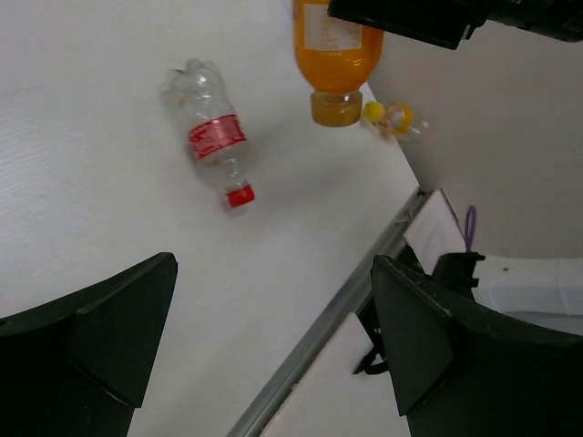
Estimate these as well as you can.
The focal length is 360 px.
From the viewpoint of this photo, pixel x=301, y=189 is 20.0 inches away.
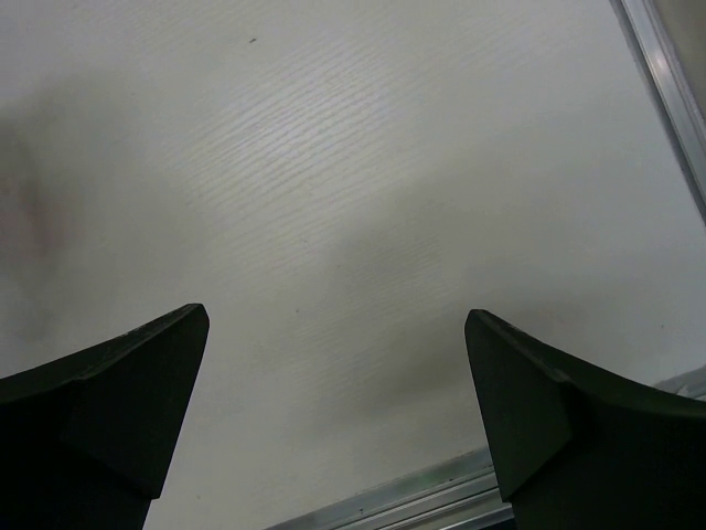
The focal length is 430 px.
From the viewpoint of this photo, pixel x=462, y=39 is 9.9 inches away.
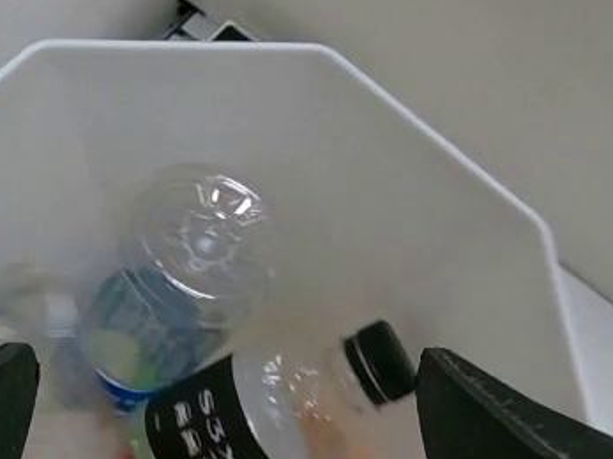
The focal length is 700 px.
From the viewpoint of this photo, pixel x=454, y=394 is 4.8 inches away.
